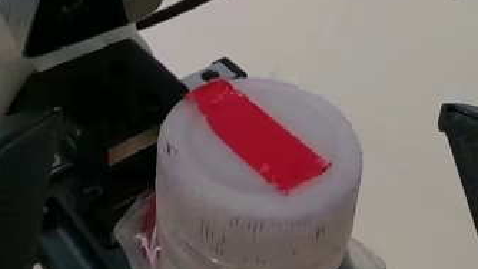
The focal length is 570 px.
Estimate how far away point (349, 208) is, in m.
0.112
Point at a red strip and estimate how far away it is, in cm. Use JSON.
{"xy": [255, 136], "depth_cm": 11.7}
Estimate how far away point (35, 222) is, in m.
0.088
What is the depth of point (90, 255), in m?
0.140
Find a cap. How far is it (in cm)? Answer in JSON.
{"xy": [252, 242], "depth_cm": 10.6}
